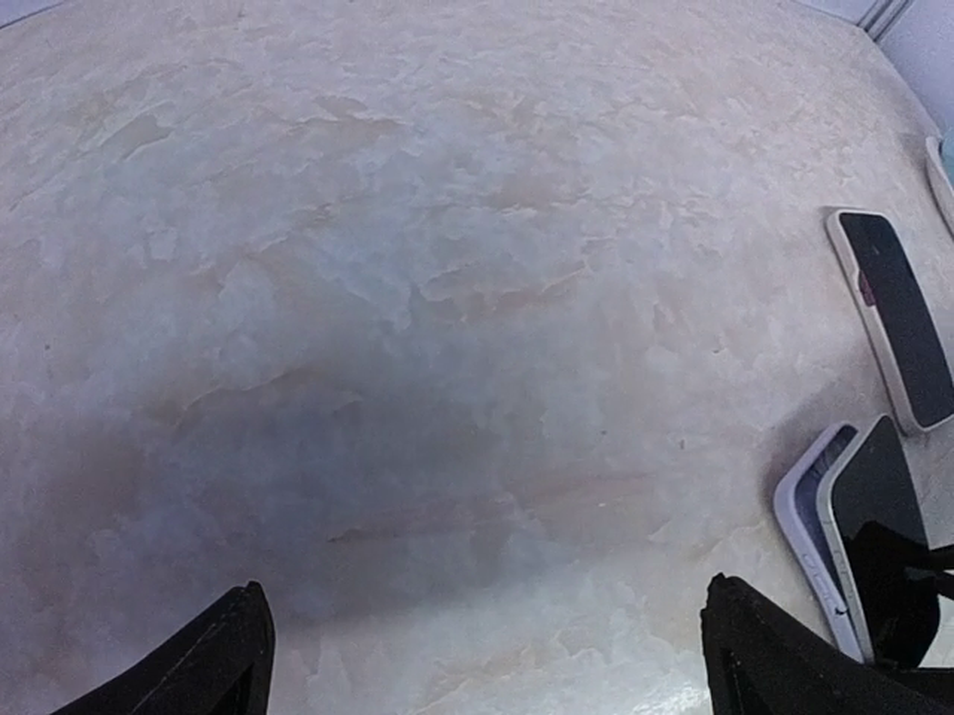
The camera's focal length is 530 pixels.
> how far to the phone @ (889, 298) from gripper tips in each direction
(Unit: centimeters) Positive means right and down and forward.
(+25.6, -0.7, +18.5)
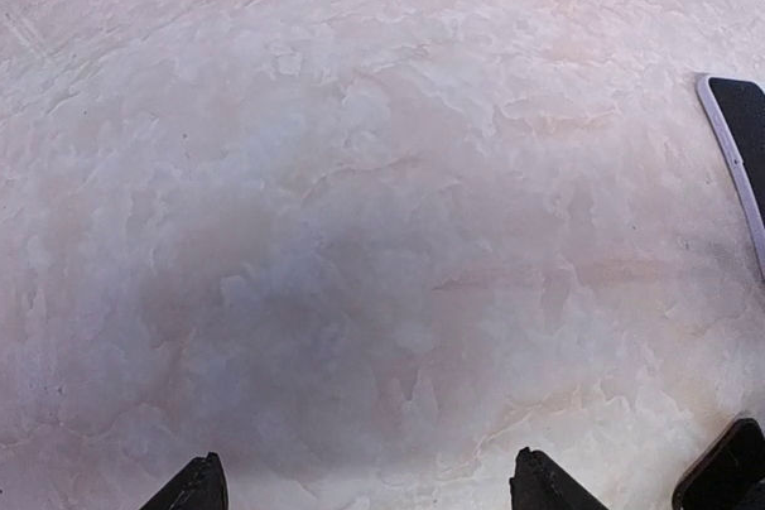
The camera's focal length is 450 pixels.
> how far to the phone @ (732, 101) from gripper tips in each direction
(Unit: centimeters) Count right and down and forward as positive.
(+24.9, -8.9, +17.5)
